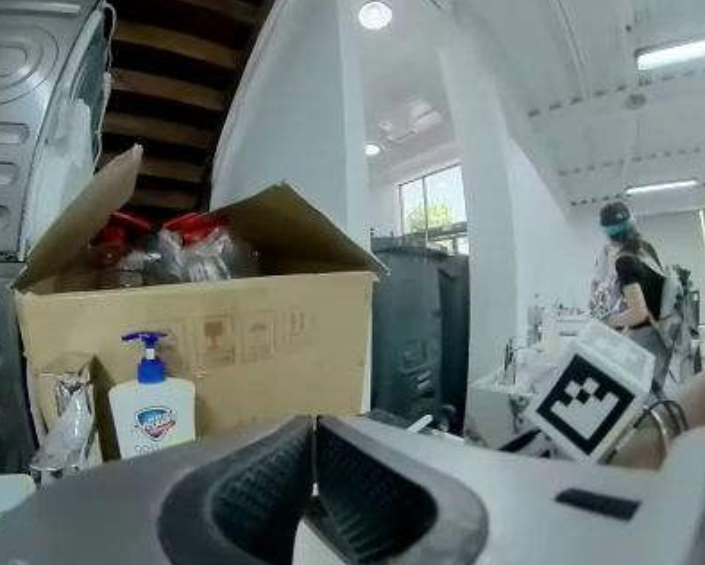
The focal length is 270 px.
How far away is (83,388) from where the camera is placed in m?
0.18

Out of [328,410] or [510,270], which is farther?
[510,270]

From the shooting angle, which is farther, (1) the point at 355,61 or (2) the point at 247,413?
(1) the point at 355,61

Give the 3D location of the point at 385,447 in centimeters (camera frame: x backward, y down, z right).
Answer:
(-7.8, 5.2, 1.2)

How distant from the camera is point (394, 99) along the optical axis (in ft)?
7.88

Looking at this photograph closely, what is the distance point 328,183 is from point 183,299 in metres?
0.69

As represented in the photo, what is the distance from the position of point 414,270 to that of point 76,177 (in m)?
1.22

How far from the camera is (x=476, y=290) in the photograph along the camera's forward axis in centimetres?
133.0

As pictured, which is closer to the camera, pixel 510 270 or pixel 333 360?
pixel 333 360

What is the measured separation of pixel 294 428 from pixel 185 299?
260 millimetres

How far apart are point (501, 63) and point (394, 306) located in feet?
7.16

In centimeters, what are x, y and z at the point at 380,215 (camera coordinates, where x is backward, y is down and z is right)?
(-378.4, -94.9, 40.4)

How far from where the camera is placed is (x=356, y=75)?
0.86 m

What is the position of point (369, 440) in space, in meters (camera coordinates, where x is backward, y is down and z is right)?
(-0.083, 0.053, 0.007)

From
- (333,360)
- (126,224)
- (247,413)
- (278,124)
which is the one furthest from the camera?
(278,124)

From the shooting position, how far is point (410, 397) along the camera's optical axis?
42.63 inches

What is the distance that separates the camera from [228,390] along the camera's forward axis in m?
0.32

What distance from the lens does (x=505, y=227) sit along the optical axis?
122.6cm

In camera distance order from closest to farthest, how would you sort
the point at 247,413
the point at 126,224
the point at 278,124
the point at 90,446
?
the point at 90,446 → the point at 247,413 → the point at 126,224 → the point at 278,124

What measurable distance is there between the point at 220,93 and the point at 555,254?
4.38 metres

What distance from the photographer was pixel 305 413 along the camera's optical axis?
41.5 centimetres

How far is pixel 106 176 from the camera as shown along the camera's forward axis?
0.745 ft

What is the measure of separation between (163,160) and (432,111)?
2.62m
